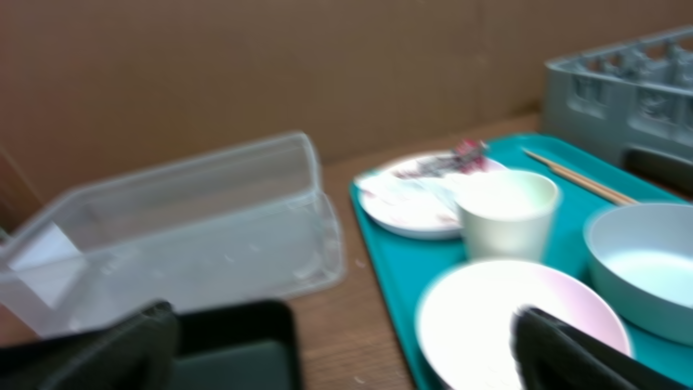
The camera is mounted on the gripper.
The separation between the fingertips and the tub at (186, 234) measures 25.8 cm.
